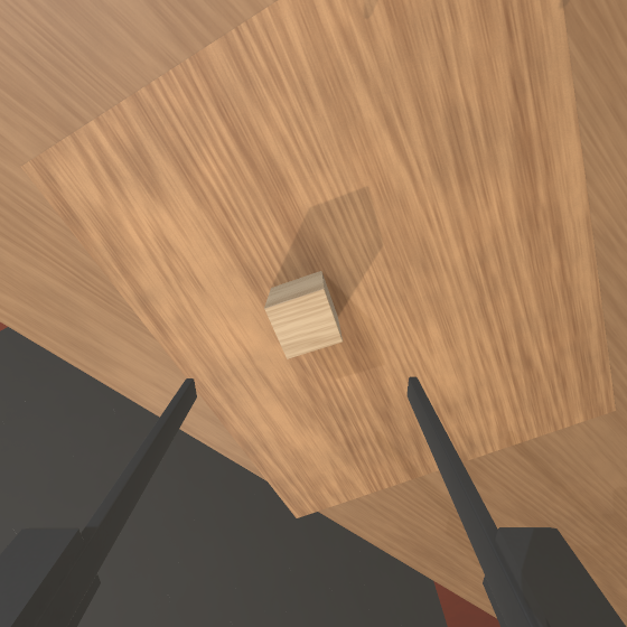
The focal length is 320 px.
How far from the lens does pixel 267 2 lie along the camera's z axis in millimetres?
187

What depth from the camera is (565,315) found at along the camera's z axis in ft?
0.889

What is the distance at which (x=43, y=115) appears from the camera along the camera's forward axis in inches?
8.20

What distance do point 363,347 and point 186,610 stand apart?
53.3cm

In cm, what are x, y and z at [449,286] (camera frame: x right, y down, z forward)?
(11.0, -2.2, 25.9)

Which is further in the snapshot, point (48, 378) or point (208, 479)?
point (208, 479)

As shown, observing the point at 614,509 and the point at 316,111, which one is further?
the point at 614,509

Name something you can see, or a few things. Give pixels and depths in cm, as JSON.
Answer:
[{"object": "block", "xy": [303, 315], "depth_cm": 22.0}]

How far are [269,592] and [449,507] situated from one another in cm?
44.7

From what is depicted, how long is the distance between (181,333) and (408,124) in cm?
23.4

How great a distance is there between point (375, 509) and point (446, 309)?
254 mm

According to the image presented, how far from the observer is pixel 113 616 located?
43.1 cm

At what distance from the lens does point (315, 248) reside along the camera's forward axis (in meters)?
0.245

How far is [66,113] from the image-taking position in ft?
0.682

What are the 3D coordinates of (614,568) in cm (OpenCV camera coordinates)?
(39.6, 33.6, 42.1)

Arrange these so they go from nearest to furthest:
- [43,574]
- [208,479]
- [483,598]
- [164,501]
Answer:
[43,574] < [483,598] < [164,501] < [208,479]

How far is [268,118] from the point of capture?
0.210m

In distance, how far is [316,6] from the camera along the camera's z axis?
0.188m
